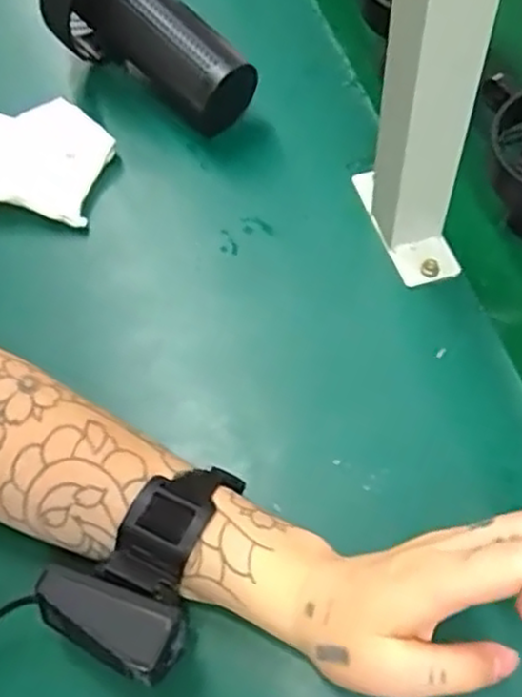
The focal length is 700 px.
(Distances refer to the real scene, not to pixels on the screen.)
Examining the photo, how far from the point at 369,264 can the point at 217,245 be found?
0.330 feet

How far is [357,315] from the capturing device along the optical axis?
1.486 ft

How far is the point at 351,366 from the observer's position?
1.465 feet

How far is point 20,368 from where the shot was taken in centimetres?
36.7

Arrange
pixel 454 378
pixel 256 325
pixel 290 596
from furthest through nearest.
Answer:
pixel 256 325
pixel 454 378
pixel 290 596

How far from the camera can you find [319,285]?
0.463 meters

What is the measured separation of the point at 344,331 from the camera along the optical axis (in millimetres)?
453

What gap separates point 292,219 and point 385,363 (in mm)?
117

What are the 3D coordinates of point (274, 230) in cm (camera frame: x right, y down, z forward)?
(1.1, -7.7, 47.8)

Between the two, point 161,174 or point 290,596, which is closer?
point 290,596

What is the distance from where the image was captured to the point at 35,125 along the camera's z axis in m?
0.513

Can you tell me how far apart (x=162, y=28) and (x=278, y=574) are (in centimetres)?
36.1

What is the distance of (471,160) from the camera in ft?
1.784

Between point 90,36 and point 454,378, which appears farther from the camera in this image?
point 90,36

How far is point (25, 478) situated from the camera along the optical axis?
0.344 m

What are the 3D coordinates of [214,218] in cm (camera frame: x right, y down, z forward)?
(-2.9, -8.5, 49.0)

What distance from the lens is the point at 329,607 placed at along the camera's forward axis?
29.8cm

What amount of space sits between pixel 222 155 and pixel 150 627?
33.3 cm

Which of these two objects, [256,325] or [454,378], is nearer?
[454,378]

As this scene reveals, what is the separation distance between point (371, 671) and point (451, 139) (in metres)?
0.310

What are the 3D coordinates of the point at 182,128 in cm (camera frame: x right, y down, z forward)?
(-5.3, -15.6, 53.3)

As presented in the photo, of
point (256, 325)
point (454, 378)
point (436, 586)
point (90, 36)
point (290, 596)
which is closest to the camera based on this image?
point (436, 586)

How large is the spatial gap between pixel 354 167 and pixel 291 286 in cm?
10.3
